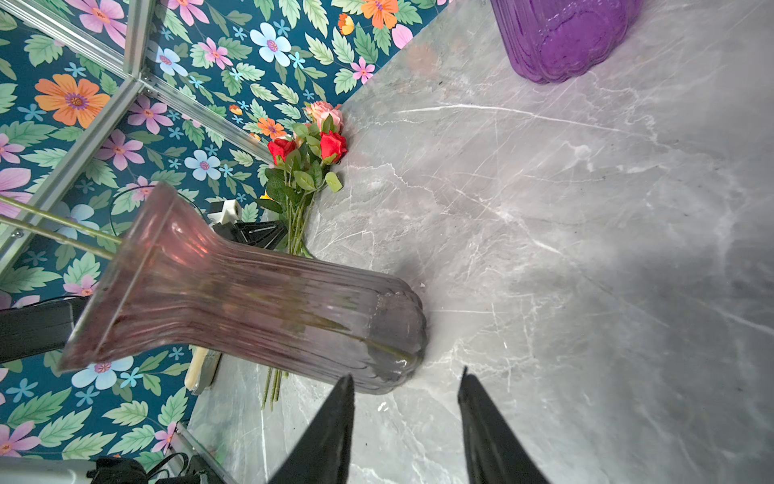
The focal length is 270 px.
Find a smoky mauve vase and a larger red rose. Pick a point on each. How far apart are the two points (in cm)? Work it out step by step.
Smoky mauve vase: pixel (318, 320), depth: about 19.1 cm
Larger red rose: pixel (331, 142), depth: about 50.9 cm
Difference across the image: about 23.1 cm
Depth difference = 50.9 - 19.1 = 31.8 cm
Total distance = sqrt(difference across the image^2 + depth difference^2) = sqrt(23.1^2 + 31.8^2) = 39.3 cm
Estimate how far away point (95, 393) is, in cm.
57.1
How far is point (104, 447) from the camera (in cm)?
57.3
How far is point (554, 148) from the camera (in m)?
0.231
